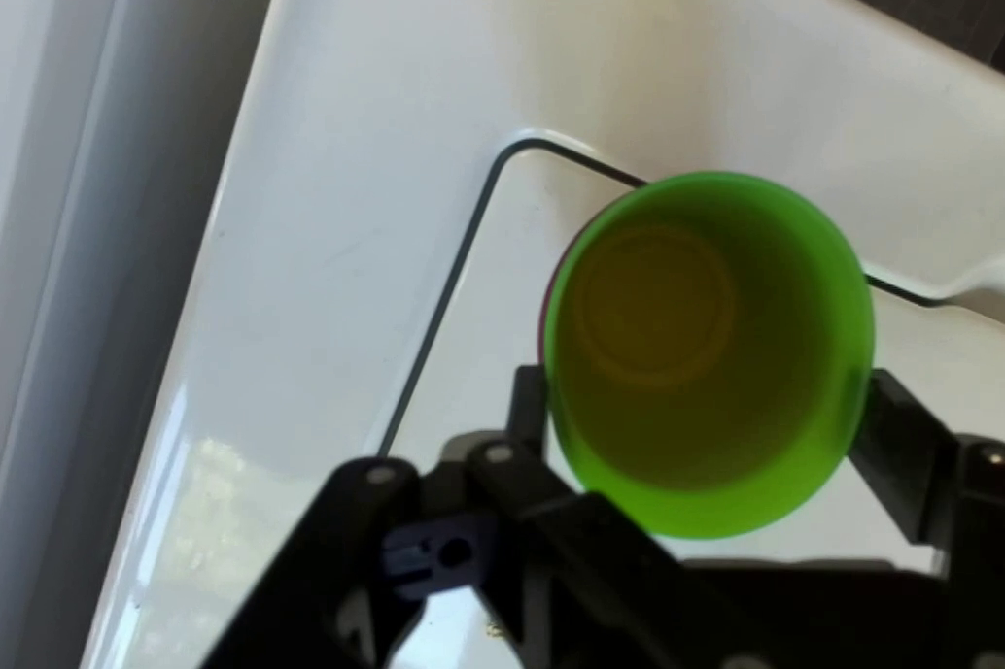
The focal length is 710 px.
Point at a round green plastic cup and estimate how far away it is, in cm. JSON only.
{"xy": [709, 331], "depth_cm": 24.6}
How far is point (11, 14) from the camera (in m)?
0.23
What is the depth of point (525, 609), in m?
0.10
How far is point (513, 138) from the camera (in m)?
0.25
